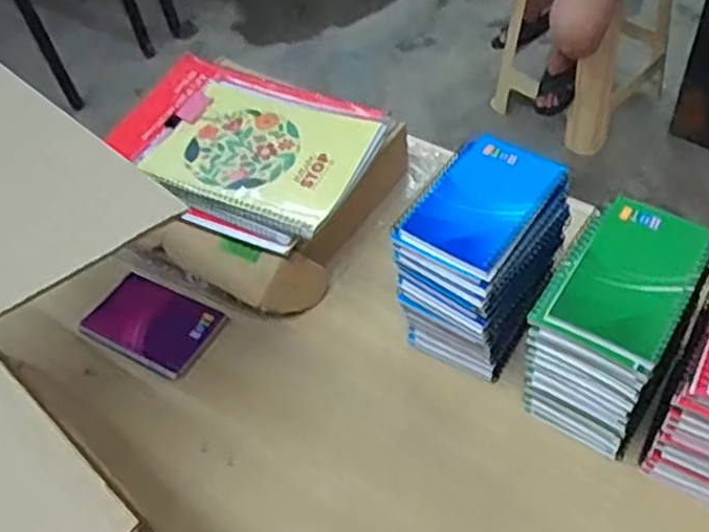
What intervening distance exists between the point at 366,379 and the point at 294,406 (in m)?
0.077

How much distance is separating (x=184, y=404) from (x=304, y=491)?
142 millimetres

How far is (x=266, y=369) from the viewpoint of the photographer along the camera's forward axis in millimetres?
743

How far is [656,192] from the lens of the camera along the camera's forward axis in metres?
2.282

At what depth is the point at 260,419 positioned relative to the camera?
0.712 m

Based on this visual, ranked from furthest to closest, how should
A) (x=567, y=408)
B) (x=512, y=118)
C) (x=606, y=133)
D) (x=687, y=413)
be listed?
(x=512, y=118) → (x=606, y=133) → (x=567, y=408) → (x=687, y=413)

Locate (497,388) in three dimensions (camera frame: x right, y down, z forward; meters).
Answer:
(0.143, 0.121, 0.716)

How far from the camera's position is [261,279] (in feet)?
2.418

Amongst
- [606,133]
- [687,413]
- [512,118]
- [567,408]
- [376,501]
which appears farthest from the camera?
[512,118]

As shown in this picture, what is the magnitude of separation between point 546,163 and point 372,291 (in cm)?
25.4

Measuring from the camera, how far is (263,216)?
704 millimetres

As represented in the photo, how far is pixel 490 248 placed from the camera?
0.561 m

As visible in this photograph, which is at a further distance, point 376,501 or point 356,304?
point 356,304

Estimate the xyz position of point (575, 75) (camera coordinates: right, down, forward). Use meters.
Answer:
(0.670, -0.575, 2.200)

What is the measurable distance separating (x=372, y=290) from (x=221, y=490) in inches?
10.17

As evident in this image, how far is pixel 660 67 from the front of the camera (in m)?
2.488

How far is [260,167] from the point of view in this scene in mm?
768

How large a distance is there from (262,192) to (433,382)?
10.17 inches

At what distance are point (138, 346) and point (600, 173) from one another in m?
1.950

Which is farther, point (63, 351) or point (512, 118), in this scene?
point (512, 118)

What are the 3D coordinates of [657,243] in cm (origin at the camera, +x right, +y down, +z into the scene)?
(23.1, -1.7, 54.6)

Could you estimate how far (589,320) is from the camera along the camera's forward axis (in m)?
0.514

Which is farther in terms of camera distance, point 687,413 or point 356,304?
point 356,304
